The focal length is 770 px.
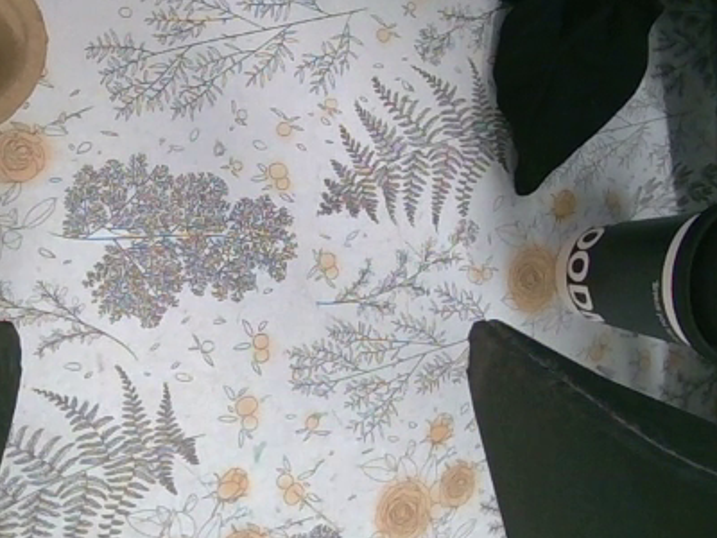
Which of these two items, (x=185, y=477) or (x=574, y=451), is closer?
(x=574, y=451)

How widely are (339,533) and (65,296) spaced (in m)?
0.216

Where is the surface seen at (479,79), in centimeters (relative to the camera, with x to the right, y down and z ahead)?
(7.6, -12.1, 50.0)

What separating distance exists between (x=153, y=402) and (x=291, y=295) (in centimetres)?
9.8

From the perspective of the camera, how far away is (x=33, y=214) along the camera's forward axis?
36.7 centimetres

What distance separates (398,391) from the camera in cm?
48.2

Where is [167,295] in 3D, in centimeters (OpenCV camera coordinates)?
(-10.3, 1.4, 40.5)

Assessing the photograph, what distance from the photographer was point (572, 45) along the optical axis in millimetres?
513

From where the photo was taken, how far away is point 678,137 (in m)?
0.592

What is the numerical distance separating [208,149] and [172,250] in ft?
0.191

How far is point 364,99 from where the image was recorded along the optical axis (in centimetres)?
45.9

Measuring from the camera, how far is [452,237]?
496 millimetres

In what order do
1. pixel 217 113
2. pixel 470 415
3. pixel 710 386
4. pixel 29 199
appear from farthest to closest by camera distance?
1. pixel 710 386
2. pixel 470 415
3. pixel 217 113
4. pixel 29 199

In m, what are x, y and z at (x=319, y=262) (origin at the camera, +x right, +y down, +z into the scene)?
(-0.024, -0.004, 0.450)

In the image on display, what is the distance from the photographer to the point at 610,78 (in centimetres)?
53.8

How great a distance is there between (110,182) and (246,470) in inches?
6.98

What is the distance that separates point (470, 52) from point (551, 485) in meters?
0.418

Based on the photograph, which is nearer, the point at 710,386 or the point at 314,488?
the point at 314,488

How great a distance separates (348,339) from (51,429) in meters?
0.176

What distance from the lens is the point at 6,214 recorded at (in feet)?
1.183

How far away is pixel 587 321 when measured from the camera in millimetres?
556

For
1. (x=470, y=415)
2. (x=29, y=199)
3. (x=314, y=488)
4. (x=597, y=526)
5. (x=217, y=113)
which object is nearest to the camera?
(x=597, y=526)
